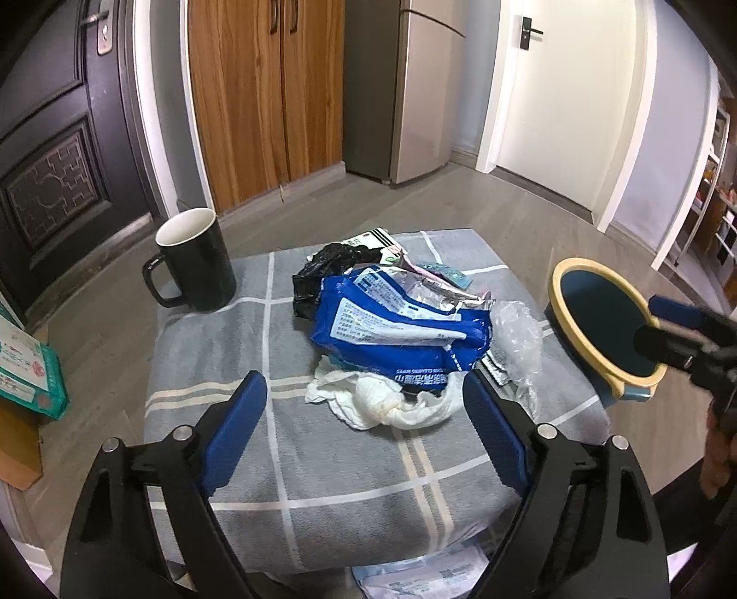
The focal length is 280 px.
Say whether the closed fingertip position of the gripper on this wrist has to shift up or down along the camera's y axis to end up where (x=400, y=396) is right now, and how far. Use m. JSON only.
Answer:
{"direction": "down", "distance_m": 0.043}

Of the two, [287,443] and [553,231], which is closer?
[287,443]

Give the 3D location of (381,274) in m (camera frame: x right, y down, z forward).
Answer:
(0.014, -0.024, 0.247)

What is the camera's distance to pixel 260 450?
21.9 centimetres

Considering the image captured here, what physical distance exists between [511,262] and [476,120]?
0.941 m

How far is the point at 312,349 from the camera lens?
305mm

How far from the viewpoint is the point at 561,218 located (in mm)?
1089

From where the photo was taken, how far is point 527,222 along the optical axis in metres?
1.013

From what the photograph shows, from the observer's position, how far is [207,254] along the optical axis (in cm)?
28.5

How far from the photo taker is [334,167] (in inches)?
42.46

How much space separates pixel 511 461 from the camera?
0.064 metres

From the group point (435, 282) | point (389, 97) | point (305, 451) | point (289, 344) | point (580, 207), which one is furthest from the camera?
point (580, 207)

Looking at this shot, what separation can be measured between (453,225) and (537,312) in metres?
0.655

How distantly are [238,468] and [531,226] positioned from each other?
1209mm

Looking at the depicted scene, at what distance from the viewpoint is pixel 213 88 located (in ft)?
1.700

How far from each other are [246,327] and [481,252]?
36.6 centimetres

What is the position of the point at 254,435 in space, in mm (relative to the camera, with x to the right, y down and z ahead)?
(-102, 123, 228)

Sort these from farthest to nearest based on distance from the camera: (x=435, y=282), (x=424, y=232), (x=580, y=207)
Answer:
(x=580, y=207) → (x=424, y=232) → (x=435, y=282)

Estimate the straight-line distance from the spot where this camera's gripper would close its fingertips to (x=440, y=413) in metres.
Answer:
0.115

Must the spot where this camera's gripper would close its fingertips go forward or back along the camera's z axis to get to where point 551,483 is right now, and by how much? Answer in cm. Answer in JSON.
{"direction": "back", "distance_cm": 8.3}

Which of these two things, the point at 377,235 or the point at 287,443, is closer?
the point at 287,443

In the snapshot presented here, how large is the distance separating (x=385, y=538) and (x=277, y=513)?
0.301 feet

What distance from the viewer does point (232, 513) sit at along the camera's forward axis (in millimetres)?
175

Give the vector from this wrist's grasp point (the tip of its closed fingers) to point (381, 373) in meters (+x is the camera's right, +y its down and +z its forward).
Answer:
(0.014, 0.027, 0.108)

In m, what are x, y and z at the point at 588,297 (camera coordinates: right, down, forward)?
(0.426, -0.009, 0.418)

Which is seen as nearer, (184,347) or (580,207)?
(184,347)

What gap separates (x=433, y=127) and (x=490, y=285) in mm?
1039
